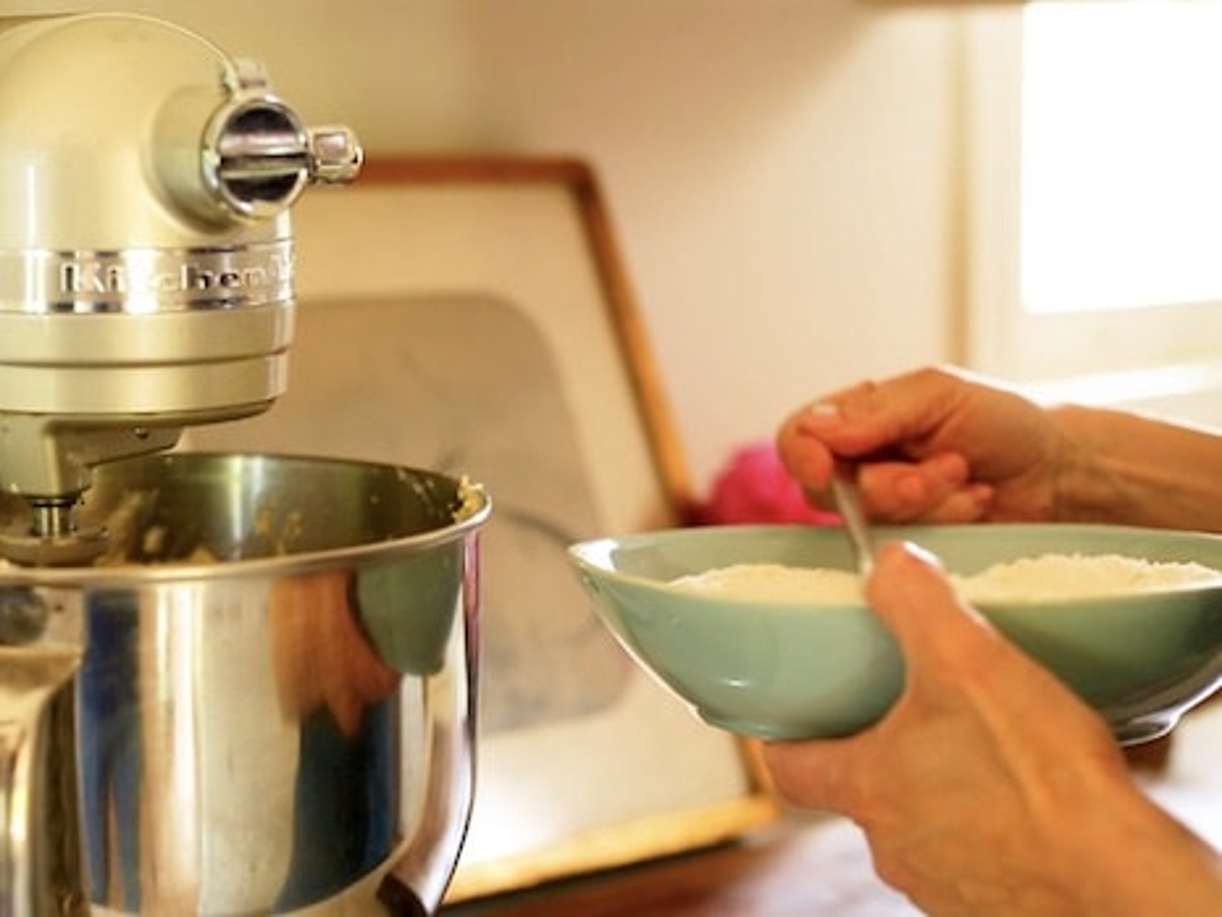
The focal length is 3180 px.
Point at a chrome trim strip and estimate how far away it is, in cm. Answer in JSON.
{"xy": [19, 274], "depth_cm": 93.4}
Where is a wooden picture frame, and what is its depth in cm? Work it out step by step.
Location: (558, 463)
Endpoints: (411, 158), (632, 857)
Size in pixels = √((632 - 411)² + (857 - 158)²) = 733 px
True size ≈ 31.1 cm
Depth = focal length × true size / size in pixels = 3180 × 31.1 / 733 = 134.9 cm
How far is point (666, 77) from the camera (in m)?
1.459
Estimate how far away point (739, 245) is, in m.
1.508
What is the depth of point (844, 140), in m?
1.555
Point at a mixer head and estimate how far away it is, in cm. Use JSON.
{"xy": [3, 245], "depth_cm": 93.5}
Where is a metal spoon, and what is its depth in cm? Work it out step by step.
Location: (852, 518)
Endpoints: (839, 466), (865, 576)
Size in pixels = √((865 - 839)² + (576 - 466)²) = 113 px
True size ≈ 4.3 cm
Depth = focal length × true size / size in pixels = 3180 × 4.3 / 113 = 121.0 cm
